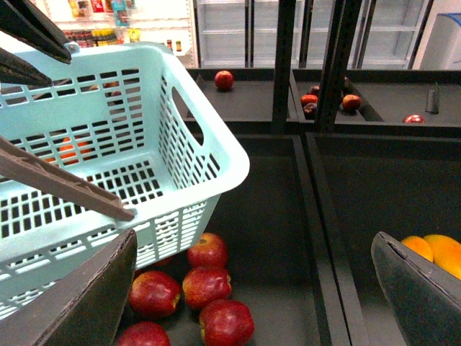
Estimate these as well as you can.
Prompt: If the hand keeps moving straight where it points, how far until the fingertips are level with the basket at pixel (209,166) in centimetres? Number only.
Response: 22.6

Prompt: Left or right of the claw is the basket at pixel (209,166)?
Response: left

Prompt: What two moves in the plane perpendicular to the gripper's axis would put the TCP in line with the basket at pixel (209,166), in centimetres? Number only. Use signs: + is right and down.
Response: [-3.4, 9.1]

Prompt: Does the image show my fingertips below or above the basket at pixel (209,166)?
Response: below

